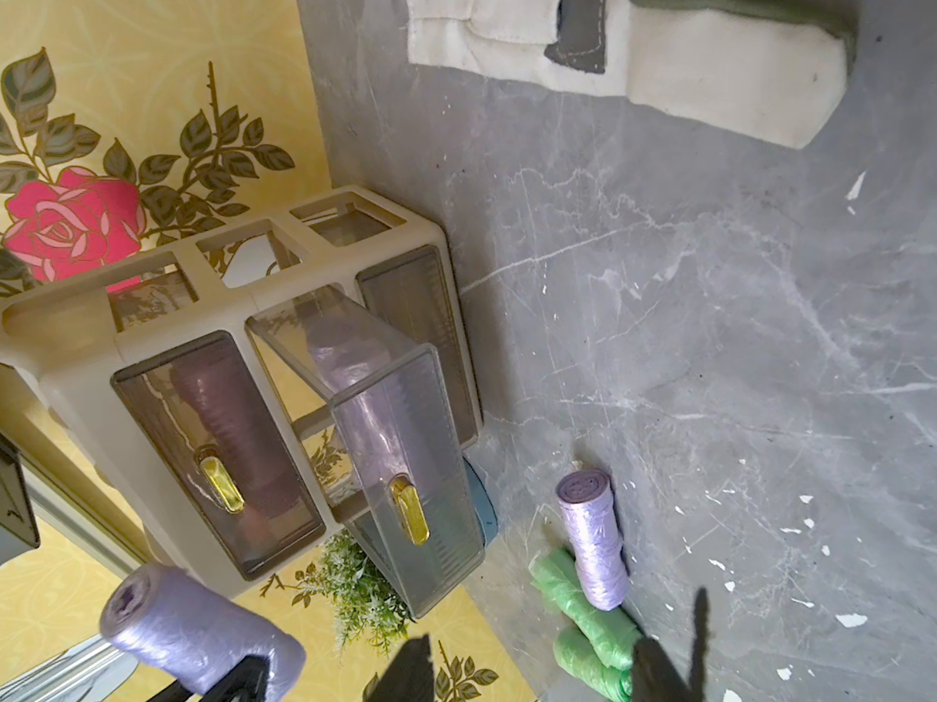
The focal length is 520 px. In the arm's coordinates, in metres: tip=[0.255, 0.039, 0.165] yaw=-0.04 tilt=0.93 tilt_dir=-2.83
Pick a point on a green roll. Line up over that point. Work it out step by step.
Green roll: pixel (613, 632)
Spot straight below the gripper: (915, 319)
Gap right in the image ~ -0.063 m
Gap up in the image ~ -0.325 m
Image right, in the arm's axes = (cos(yaw), sin(yaw)) = (cos(-0.04), sin(-0.04)) = (0.999, -0.040)
Image up, in the arm's axes = (-sin(yaw), cos(yaw)) = (0.040, 0.999)
Move = gap right * image right + gap up * image up = -0.063 * (0.999, -0.040) + (-0.325) * (0.040, 0.999) = (-0.076, -0.322) m
New position = tip + move = (0.255, 0.039) + (-0.076, -0.322) = (0.179, -0.283) m
Distance to move = sqrt((-0.076)**2 + (-0.322)**2) = 0.331 m
Lined up before moving (within 0.02 m)? 0.331 >= 0.02, so no
